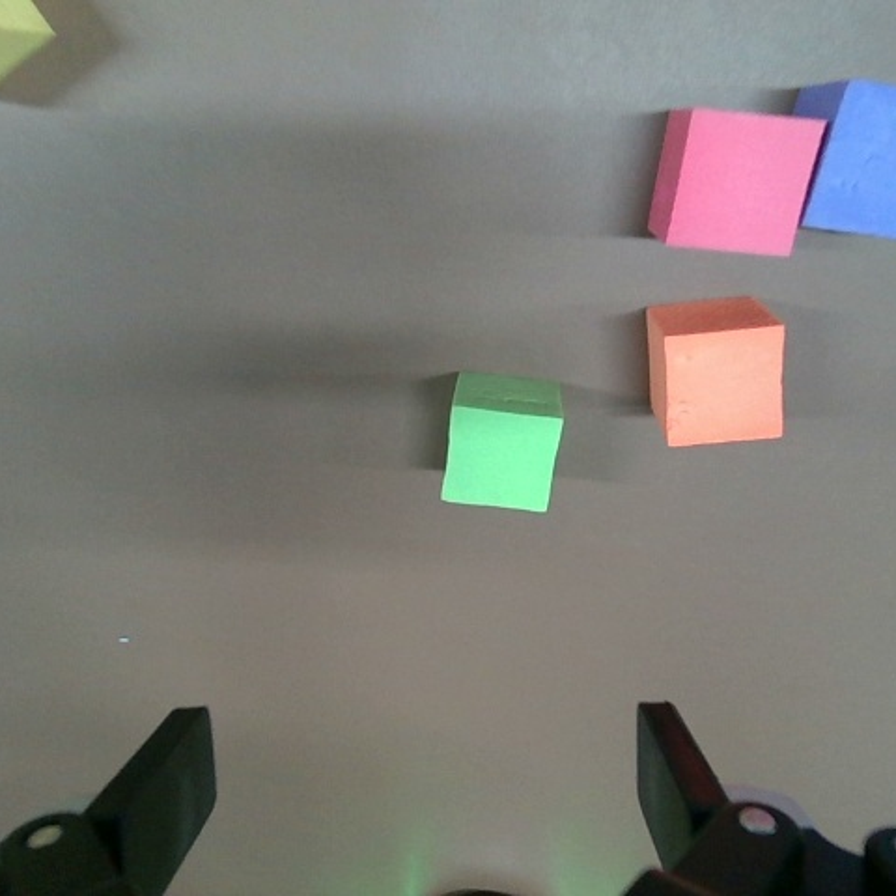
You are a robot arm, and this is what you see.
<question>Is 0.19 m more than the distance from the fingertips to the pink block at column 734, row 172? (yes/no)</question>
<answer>No</answer>
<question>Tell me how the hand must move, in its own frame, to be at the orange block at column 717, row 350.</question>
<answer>0.135 m to the right; 0.087 m up; 0.210 m forward</answer>
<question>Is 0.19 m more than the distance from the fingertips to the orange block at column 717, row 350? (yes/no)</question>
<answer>No</answer>
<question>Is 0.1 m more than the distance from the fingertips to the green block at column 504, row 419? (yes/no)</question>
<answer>No</answer>
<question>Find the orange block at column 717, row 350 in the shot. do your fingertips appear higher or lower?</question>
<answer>Lower</answer>
